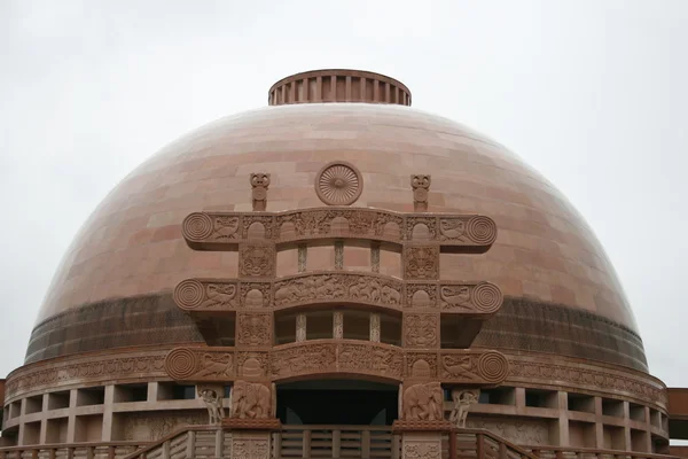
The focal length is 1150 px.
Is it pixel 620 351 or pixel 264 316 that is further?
pixel 620 351

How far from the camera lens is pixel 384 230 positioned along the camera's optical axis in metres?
24.0

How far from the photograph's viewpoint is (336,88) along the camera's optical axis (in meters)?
43.2

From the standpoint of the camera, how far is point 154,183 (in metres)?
36.6

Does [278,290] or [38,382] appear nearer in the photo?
[278,290]

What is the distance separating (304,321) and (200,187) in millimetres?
12667

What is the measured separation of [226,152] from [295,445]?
13993mm

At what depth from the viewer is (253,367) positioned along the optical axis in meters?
22.7

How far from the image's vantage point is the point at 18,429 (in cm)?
3550

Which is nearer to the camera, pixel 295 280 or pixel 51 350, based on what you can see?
pixel 295 280

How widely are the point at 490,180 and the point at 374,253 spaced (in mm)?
12586

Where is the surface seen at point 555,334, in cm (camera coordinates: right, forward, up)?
(617, 3362, -306)

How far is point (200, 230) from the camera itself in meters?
23.8

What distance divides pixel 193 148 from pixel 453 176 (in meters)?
8.59

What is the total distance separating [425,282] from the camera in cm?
2342

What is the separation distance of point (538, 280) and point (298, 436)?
40.2 ft

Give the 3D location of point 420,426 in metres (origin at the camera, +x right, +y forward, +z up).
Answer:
(1.47, 22.16, -3.78)

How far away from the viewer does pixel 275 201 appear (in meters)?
33.4

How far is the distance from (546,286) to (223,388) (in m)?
13.9

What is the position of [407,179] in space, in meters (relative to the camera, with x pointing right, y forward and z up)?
(1.90, 34.38, 1.49)

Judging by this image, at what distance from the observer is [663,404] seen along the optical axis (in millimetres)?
37031
